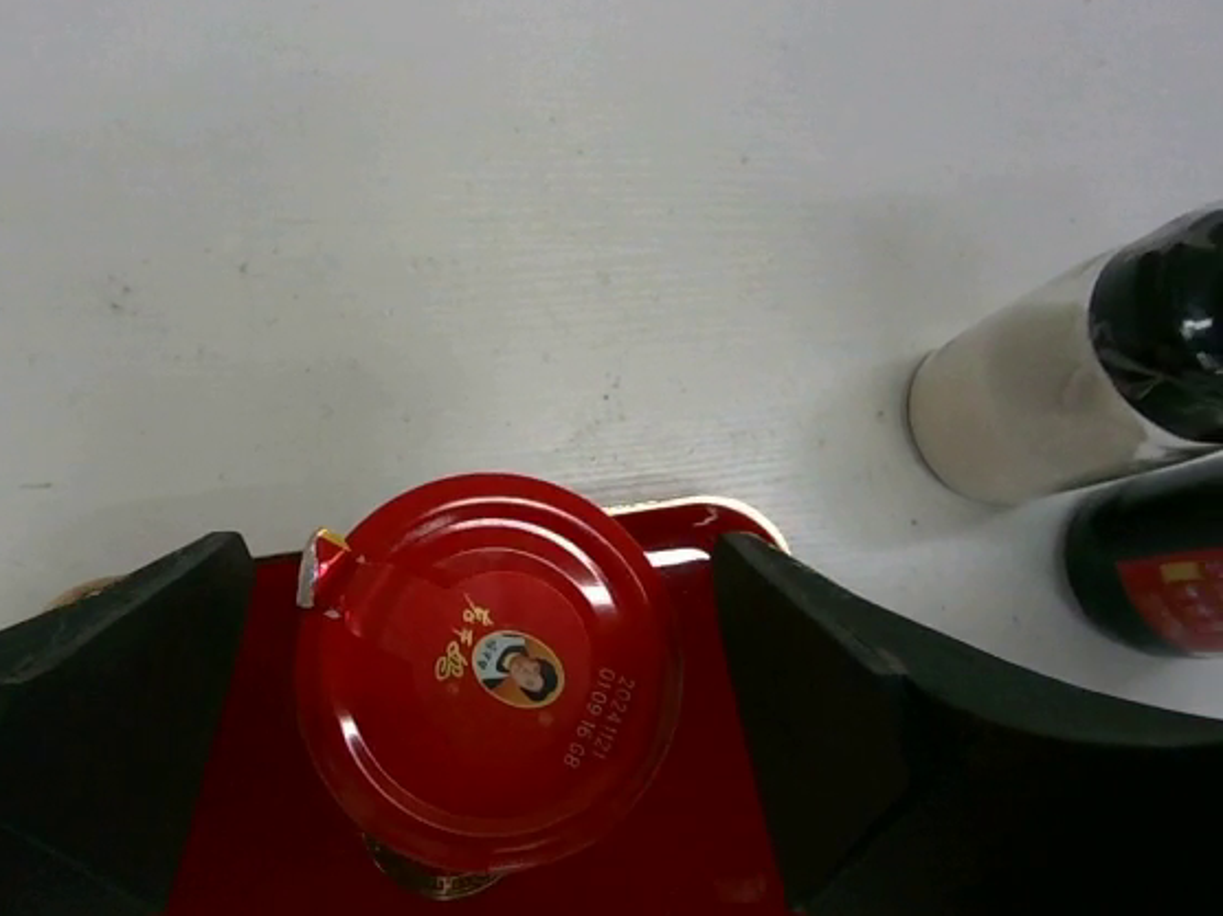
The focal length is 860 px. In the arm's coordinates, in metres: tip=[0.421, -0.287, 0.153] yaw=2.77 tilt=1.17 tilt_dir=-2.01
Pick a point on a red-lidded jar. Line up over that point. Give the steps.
Red-lidded jar: pixel (488, 666)
Spot straight below the gripper: (477, 553)
Gap right in the picture ≈ 0.002 m
Gap up in the picture ≈ -0.019 m
Picture right, in the arm's axes = (cos(yaw), sin(yaw)) = (cos(2.77), sin(2.77)) = (-0.932, 0.363)
Picture up, in the arm's axes = (-sin(yaw), cos(yaw)) = (-0.363, -0.932)
Move = gap right * picture right + gap up * picture up = 0.002 * (-0.932, 0.363) + (-0.019) * (-0.363, -0.932) = (0.005, 0.018) m
Goal = tip + move = (0.421, -0.287) + (0.005, 0.018) = (0.426, -0.269) m
Length of the move = sqrt(0.005^2 + 0.018^2) = 0.019 m
Lined up before moving (within 0.02 m)? 0.019 < 0.02, so yes
